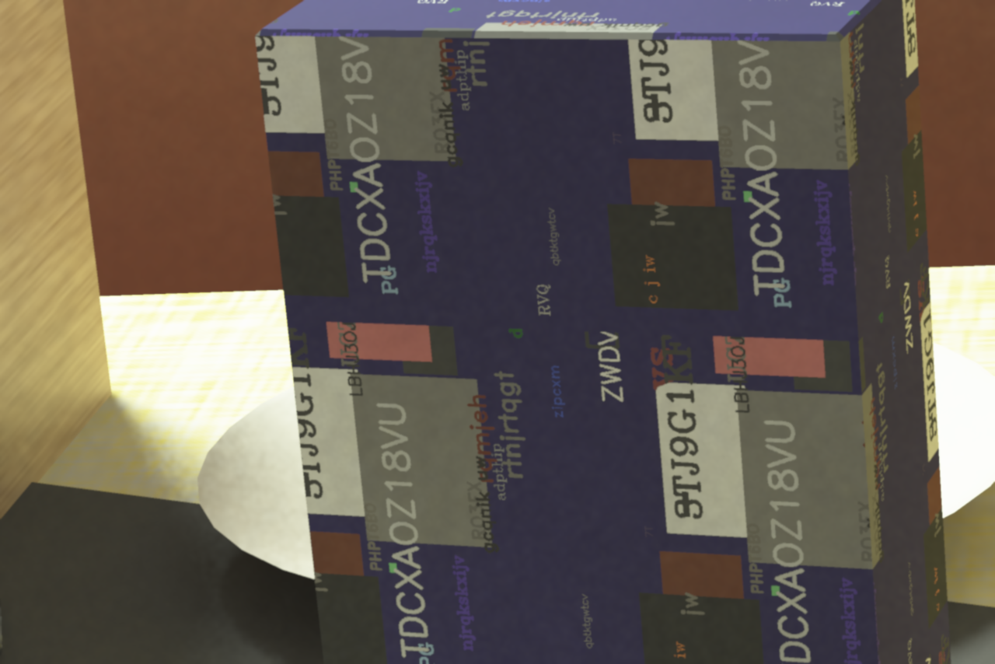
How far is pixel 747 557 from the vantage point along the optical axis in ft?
1.89

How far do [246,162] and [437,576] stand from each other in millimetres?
649

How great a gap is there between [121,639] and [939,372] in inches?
7.53

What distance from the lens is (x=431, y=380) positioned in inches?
23.02

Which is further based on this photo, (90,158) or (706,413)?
(90,158)

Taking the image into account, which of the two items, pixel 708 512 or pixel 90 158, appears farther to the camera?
pixel 90 158

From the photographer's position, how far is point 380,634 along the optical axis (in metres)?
0.60

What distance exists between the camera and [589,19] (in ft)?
1.85

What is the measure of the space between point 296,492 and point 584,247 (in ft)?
1.01

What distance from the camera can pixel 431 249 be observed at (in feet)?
1.90

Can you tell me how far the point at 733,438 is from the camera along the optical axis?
1.873ft

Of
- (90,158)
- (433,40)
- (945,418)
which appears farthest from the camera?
(90,158)

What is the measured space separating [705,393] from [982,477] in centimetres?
26.5

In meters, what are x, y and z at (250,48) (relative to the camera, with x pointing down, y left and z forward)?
(-0.085, 0.074, 1.223)

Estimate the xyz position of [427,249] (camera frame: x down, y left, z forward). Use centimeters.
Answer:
(-1.2, 1.0, 57.8)

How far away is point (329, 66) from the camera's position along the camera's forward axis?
0.57 metres

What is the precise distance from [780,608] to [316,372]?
0.248 feet

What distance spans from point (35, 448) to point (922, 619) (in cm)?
37.1

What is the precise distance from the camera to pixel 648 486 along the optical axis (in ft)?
1.90

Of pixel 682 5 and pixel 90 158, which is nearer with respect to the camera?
pixel 682 5

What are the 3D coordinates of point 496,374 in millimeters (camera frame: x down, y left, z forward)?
(6, 0, 581)

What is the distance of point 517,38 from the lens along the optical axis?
562 mm

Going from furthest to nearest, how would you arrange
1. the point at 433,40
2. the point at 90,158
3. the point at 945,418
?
the point at 90,158, the point at 945,418, the point at 433,40
